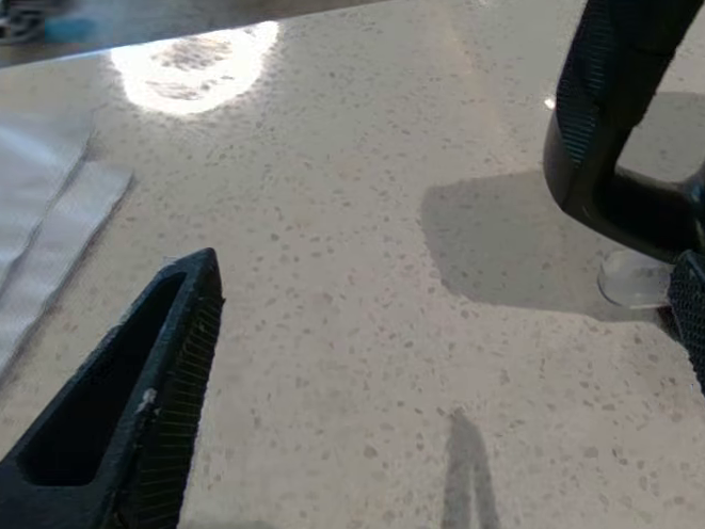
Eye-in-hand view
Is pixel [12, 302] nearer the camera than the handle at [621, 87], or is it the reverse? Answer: That's the handle at [621, 87].
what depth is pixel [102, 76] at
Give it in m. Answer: Somewhere near 0.370 meters.
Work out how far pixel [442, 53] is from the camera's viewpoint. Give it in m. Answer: Pixel [442, 53] sits about 0.362 meters away.
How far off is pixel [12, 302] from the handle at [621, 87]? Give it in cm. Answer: I'd say 23.8 centimeters.
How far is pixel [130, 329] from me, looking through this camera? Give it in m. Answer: Around 0.104 meters.
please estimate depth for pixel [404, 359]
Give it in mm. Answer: 255 millimeters from the camera.
